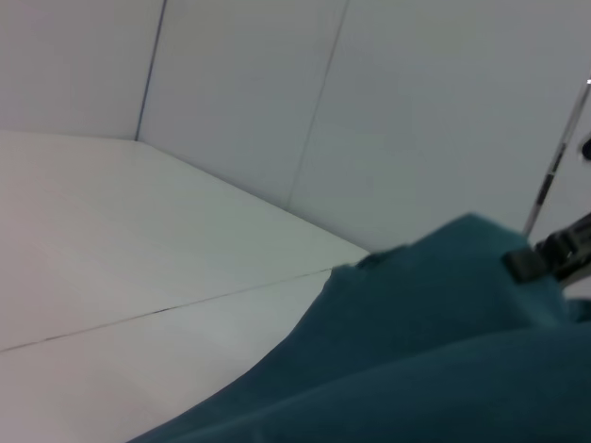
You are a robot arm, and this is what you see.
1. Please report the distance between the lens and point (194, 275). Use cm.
61.8 cm
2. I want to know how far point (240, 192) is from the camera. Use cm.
102.6 cm
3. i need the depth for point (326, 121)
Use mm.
941 mm
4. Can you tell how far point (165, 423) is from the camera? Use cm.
37.2 cm
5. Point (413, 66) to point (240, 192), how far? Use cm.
36.7 cm
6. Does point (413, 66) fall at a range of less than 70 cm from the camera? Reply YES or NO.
NO
